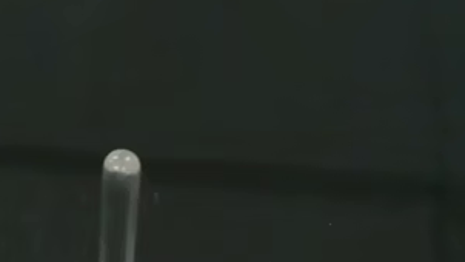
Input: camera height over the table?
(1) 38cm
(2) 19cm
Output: (1)
